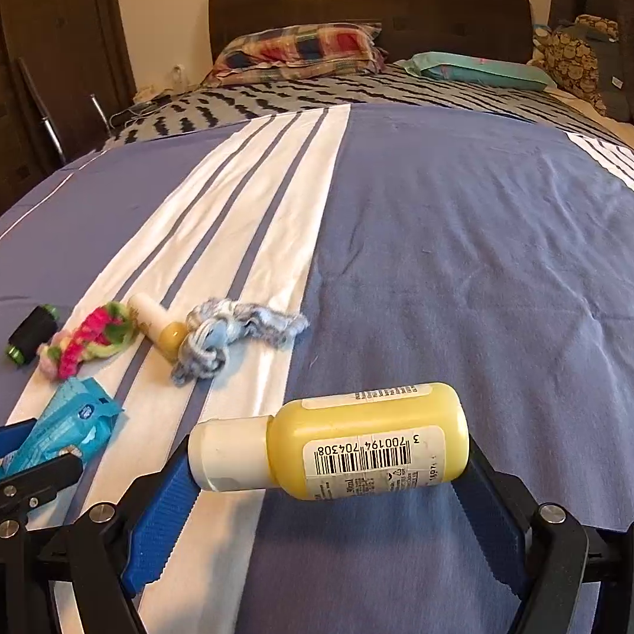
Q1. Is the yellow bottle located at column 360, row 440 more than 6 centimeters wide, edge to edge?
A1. no

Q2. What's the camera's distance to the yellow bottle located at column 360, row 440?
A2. about 9.3 centimeters

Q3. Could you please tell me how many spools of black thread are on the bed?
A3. There is one spool of black thread.

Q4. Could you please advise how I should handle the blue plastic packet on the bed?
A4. Grip it gently, without squeezing hard.

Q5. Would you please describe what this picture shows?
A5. A gripper with blue pads holds a yellow bottle with a white cap over a bed with a blue and white striped cover, where a few small items lie on the left and pillows rest at the far end.

